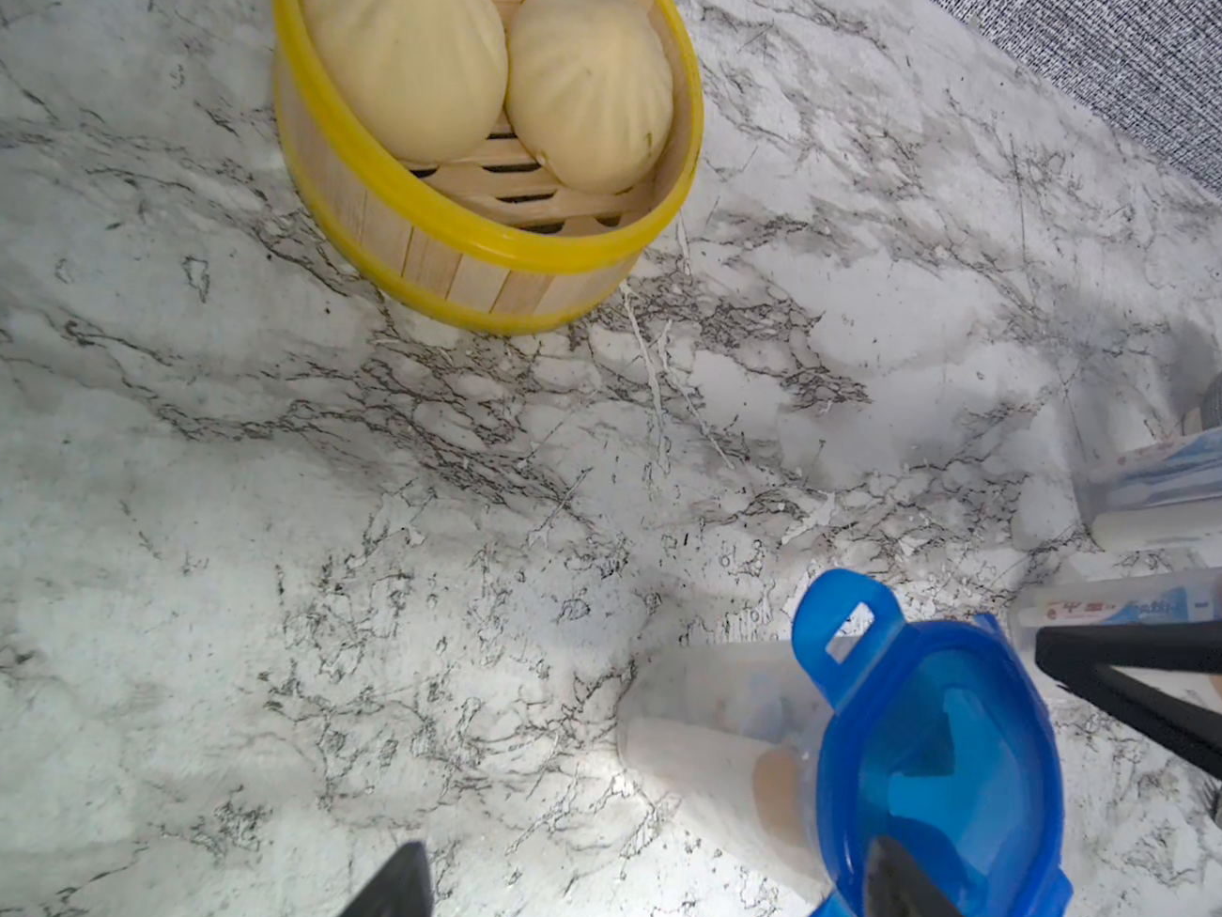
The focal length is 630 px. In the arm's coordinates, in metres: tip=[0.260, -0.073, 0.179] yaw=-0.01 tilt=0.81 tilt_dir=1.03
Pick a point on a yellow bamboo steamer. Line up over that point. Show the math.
Yellow bamboo steamer: at (494, 249)
Where the gripper would land: (433, 738)
Offset right in the image ≈ 0.000 m
Offset up in the image ≈ 0.158 m
Image right, in the arm's axes = (cos(yaw), sin(yaw)) = (cos(-0.01), sin(-0.01)) = (1.000, -0.010)
Image up, in the arm's axes = (-sin(yaw), cos(yaw)) = (0.010, 1.000)
Move = offset right * image right + offset up * image up = 0.000 * (1.000, -0.010) + 0.158 * (0.010, 1.000) = (0.002, 0.158) m
Goal = tip + move = (0.260, -0.073) + (0.002, 0.158) = (0.262, 0.085) m
Distance to move = sqrt(0.002^2 + 0.158^2) = 0.158 m
Lined up before moving (within 0.02 m)? 0.158 >= 0.02, so no
